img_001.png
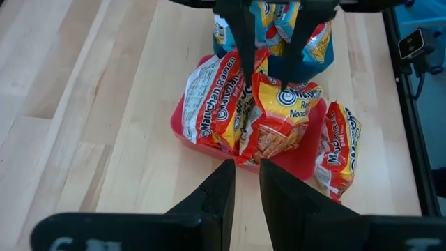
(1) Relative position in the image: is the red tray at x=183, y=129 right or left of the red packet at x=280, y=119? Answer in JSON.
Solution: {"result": "left"}
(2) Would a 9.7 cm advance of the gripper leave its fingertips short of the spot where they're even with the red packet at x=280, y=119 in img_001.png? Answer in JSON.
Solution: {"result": true}
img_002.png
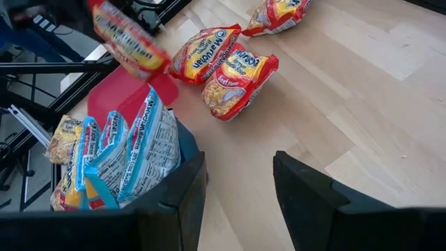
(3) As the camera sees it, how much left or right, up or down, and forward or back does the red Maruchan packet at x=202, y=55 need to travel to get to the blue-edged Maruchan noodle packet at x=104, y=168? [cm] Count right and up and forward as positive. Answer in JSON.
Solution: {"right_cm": -8.4, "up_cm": -16.7, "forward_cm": -17.2}
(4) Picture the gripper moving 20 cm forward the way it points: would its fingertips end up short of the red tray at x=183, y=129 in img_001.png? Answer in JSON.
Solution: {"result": false}
